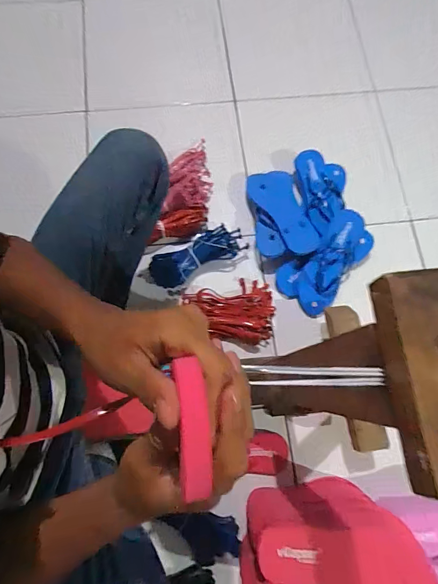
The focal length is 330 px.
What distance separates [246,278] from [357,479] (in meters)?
0.48

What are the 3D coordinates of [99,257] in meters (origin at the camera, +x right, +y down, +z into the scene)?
(-0.191, -0.055, 0.531)

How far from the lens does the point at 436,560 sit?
582mm

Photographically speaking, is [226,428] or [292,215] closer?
[226,428]

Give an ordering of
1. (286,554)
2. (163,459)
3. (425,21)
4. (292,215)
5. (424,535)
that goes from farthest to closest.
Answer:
(425,21), (292,215), (424,535), (286,554), (163,459)

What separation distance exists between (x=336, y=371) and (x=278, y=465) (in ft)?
1.76

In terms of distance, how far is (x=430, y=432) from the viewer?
0.626ft

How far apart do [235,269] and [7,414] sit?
1.834 feet

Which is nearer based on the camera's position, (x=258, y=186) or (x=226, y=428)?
(x=226, y=428)

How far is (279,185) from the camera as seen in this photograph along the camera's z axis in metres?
0.81

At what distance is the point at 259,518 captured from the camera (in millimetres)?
483

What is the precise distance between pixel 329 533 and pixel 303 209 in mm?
626

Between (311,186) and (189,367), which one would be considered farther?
(311,186)

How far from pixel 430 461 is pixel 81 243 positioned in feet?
1.64

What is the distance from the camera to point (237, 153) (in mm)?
899

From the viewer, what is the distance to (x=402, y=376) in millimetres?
208

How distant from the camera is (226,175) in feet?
2.98

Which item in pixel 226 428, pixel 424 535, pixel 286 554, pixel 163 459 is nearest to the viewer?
pixel 226 428

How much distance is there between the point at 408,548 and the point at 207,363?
1.635 feet

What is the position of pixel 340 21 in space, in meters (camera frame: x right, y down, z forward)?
(0.401, -0.898, 1.103)

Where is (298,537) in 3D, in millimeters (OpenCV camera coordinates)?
(111, 341, 462)

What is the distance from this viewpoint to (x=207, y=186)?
80.9 centimetres

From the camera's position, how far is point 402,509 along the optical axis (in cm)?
62.6
